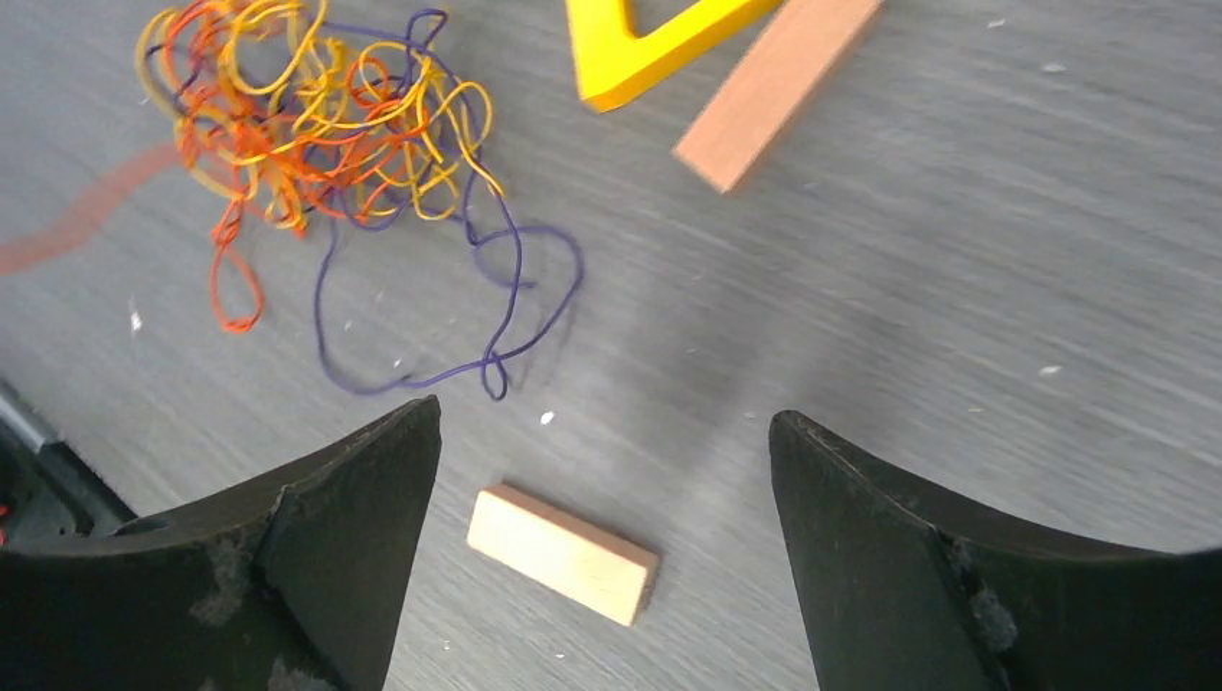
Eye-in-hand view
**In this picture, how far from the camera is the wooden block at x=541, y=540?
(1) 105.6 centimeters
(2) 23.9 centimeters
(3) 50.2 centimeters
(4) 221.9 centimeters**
(2)

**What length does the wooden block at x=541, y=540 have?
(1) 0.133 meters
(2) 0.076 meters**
(2)

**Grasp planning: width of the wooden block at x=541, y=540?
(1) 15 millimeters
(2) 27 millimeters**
(2)

